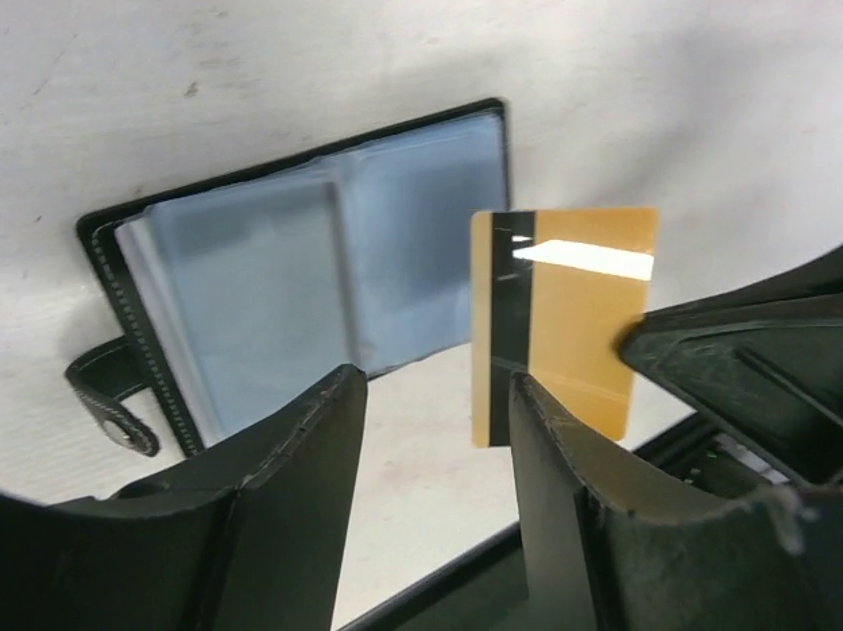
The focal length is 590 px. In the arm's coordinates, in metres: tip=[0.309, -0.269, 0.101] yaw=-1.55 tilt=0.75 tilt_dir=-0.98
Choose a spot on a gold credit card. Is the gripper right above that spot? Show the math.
Gold credit card: at (563, 260)
Where the gripper would land: (296, 270)
Offset right in the picture ≈ 0.052 m
Offset up in the picture ≈ 0.017 m
Picture right, in the arm's axes = (cos(yaw), sin(yaw)) = (cos(-1.55), sin(-1.55)) = (0.021, -1.000)
Picture up, in the arm's axes = (-sin(yaw), cos(yaw)) = (1.000, 0.021)
Move = offset right × picture right + offset up × picture up = 0.052 × (0.021, -1.000) + 0.017 × (1.000, 0.021) = (0.018, -0.052) m
Goal = tip + move = (0.309, -0.269) + (0.018, -0.052) = (0.327, -0.321) m
Distance to move = √(0.018² + (-0.052)²) = 0.055 m
Lined up (within 0.02 m)? 0.055 ≥ 0.02, so no
